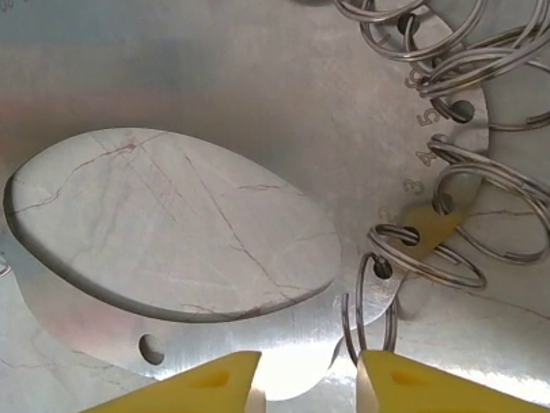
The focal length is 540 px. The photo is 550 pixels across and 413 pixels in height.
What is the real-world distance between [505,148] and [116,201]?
10.2 centimetres

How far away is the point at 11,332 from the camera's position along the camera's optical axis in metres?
0.19

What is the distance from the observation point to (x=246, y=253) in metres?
0.13

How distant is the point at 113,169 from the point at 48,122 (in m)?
0.03

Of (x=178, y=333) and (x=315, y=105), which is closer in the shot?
(x=315, y=105)

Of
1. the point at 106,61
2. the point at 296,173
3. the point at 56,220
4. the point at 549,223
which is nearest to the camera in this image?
the point at 549,223

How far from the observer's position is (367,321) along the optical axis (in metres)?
0.12

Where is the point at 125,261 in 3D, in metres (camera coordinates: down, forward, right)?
(0.015, 0.153, -0.042)

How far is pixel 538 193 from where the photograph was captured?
3.65 inches

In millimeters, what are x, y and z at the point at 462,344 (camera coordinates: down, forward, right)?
(28, 107, 38)

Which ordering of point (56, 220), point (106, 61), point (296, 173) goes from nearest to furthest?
1. point (296, 173)
2. point (106, 61)
3. point (56, 220)

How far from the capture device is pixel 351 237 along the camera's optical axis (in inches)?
4.49

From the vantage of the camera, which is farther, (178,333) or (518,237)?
(178,333)

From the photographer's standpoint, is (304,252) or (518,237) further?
(304,252)

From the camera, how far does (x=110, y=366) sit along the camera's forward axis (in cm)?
16.6

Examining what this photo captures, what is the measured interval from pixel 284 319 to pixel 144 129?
59 mm

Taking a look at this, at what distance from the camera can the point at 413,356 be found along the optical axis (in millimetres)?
113

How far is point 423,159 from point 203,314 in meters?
0.07

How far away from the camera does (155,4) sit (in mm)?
126

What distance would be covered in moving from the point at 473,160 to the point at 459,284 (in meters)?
0.03

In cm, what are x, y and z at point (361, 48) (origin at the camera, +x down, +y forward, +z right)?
(-3.1, 10.3, 1.7)

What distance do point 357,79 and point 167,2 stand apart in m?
0.05

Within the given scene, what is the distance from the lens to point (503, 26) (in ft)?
0.29
